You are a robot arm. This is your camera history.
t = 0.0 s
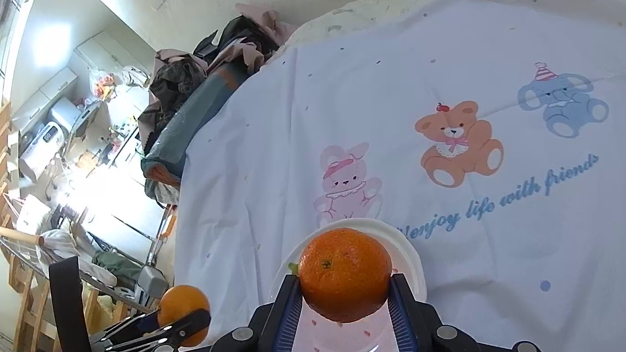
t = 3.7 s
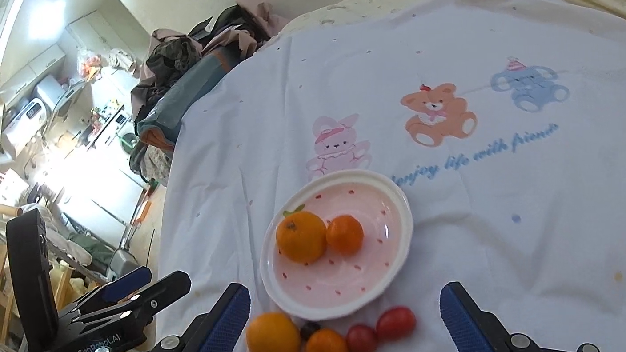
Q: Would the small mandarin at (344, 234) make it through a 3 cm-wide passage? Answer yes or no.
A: no
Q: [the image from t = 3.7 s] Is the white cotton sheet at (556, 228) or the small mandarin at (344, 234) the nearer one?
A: the white cotton sheet
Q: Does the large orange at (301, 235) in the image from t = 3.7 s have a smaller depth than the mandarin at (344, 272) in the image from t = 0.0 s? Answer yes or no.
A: no
